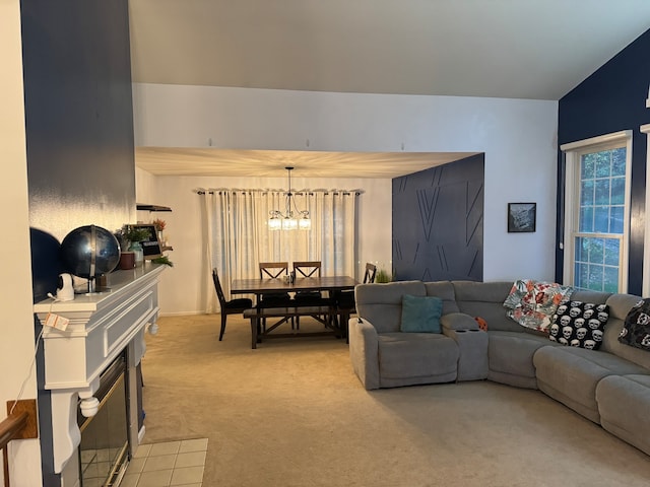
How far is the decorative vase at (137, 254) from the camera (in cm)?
280.7
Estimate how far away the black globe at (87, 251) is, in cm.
173.1
